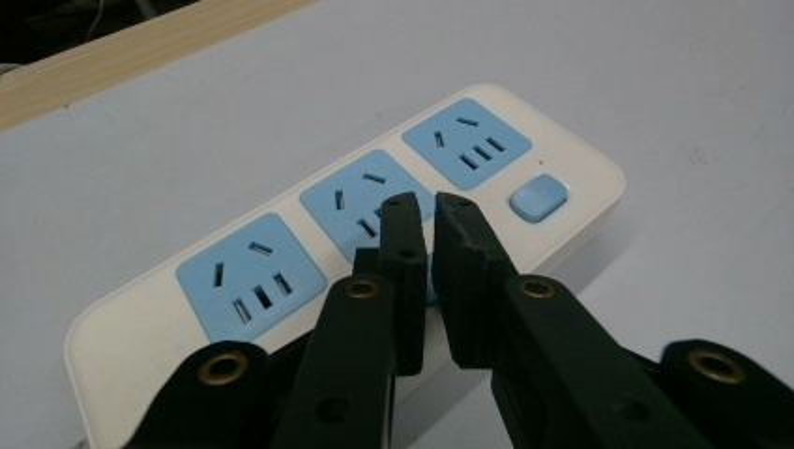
Does the blue switch near column 540, row 197 stretch wider than 0.023 meters? Write 1 for yes and 0 for no.
Answer: 0
Find the distance between the power strip near column 309, row 188 and the blue switch near column 540, row 197. Give it in m. No need to be exact.
Answer: 0.07
